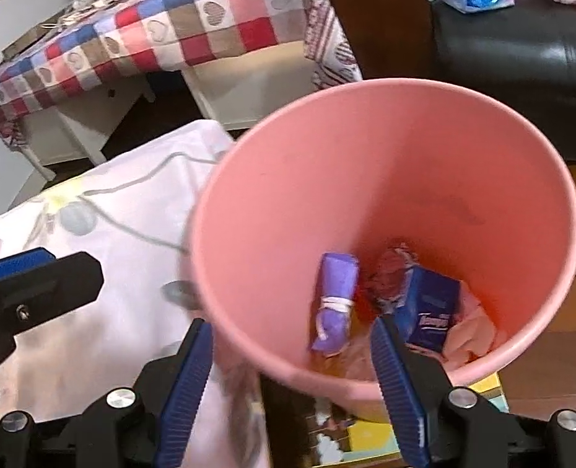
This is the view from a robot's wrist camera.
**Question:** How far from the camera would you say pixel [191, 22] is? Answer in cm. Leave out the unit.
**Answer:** 73.1

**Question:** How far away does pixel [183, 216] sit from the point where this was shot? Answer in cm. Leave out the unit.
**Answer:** 28.0

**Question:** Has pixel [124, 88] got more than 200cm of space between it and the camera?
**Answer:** No.

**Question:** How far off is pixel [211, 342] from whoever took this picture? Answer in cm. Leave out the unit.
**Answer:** 11.7

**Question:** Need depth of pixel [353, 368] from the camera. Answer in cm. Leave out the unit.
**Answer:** 31.3

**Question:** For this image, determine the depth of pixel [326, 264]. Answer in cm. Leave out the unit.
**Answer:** 36.6

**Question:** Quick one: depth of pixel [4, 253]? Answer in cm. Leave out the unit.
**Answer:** 33.9

